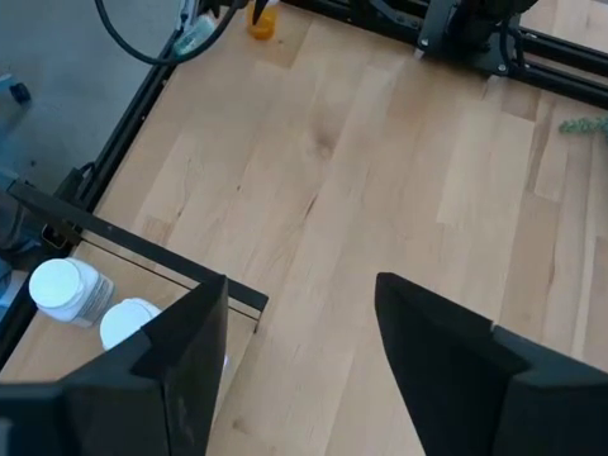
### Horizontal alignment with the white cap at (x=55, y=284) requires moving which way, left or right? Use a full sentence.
To grasp the white cap at (x=55, y=284), the jaws have to slide left.

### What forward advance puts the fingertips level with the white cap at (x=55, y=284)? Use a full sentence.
To be level with the white cap at (x=55, y=284), the gripper must still advance 7.4 in.

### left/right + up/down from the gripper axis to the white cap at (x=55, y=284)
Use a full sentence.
The sideways and vertical offset from the gripper's axis to the white cap at (x=55, y=284) is 6.9 in left and 3.9 in down.

